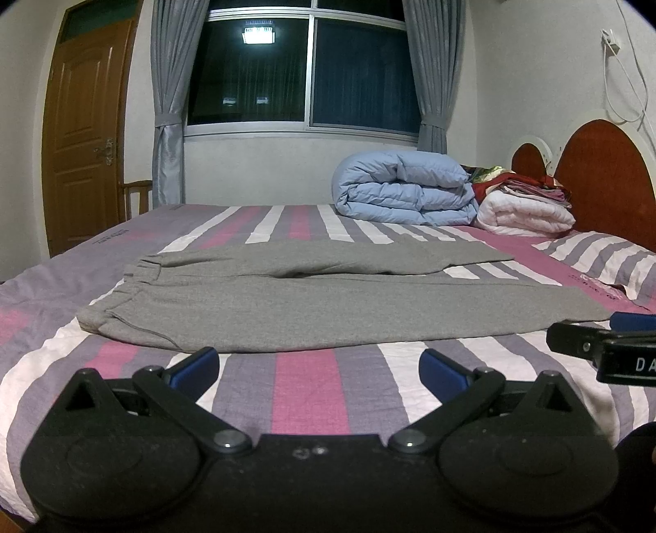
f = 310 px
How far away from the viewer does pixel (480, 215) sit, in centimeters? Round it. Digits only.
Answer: 103
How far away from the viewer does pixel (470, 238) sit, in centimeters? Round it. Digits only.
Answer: 84
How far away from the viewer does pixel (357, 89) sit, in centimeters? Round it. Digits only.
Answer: 168
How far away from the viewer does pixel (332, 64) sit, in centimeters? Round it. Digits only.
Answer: 160
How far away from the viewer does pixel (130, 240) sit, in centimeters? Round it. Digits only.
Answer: 71
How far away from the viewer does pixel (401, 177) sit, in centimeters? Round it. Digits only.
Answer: 100
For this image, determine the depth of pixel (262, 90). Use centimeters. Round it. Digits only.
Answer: 161
